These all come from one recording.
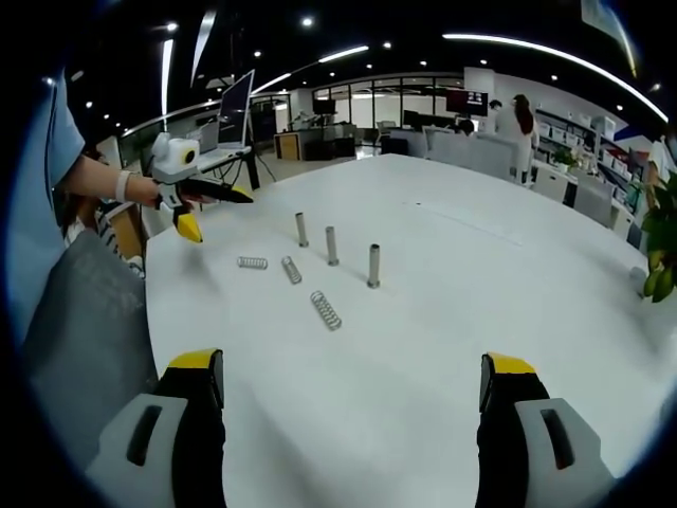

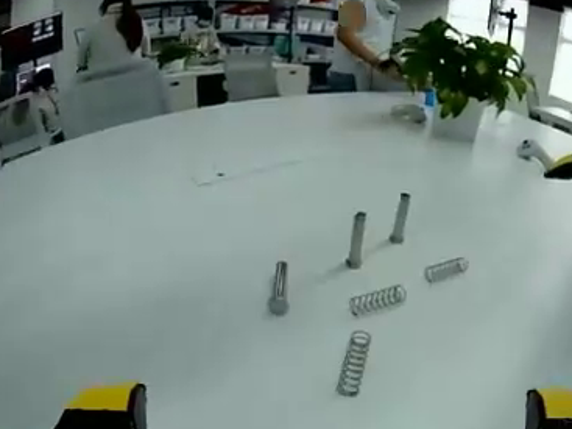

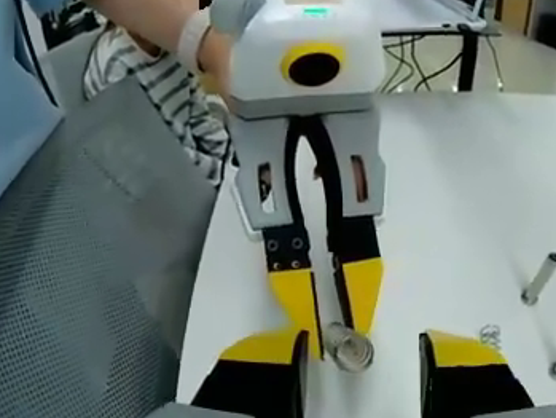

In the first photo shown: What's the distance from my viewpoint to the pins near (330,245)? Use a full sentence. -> The range from the camera to the pins near (330,245) is 30.7 cm.
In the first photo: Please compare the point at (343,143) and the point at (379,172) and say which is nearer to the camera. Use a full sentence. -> Of the point at (343,143) and the point at (379,172), the one in front from the camera's view is the point at (379,172).
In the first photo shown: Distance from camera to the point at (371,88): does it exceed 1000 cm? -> No.
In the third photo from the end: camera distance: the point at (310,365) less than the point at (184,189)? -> Yes.
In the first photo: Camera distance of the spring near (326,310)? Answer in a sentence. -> The distance between the camera and the spring near (326,310) comes out to 24.5 cm.
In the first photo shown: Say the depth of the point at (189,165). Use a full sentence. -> The point at (189,165) appears at a camera distance of 26.8 cm.
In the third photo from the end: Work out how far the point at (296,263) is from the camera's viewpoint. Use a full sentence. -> In camera coordinates, the point at (296,263) has a depth of 33.5 cm.
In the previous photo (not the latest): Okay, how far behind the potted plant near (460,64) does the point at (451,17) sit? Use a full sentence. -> The extra depth of the point at (451,17) over the potted plant near (460,64) is 414.2 cm.
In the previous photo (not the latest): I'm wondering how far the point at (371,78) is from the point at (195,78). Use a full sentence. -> The point at (195,78) and the point at (371,78) are 187.3 cm apart.
